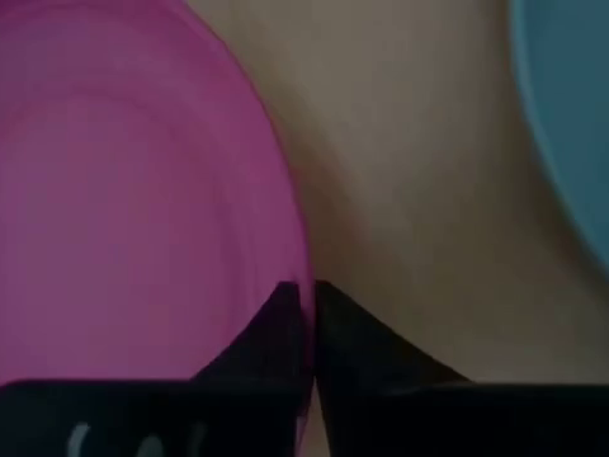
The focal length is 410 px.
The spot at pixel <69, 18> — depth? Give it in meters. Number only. 0.136
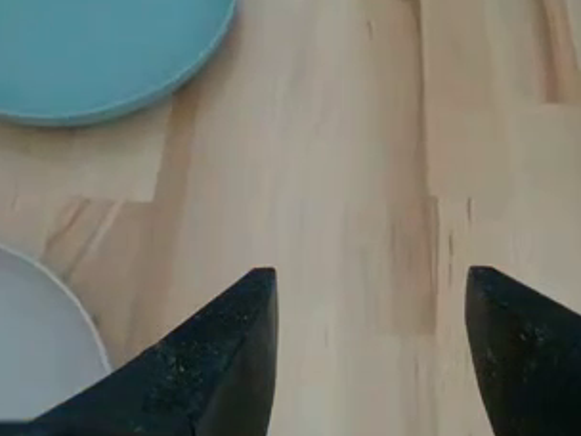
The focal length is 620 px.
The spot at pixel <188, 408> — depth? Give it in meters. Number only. 0.062
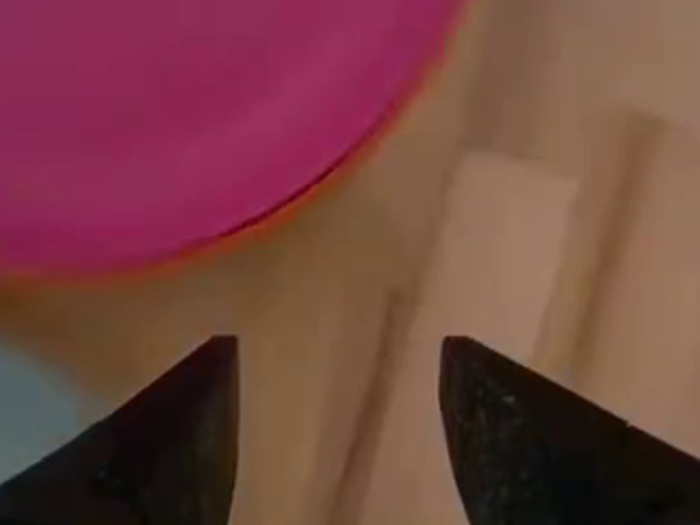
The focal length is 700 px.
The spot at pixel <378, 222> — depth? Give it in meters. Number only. 0.245
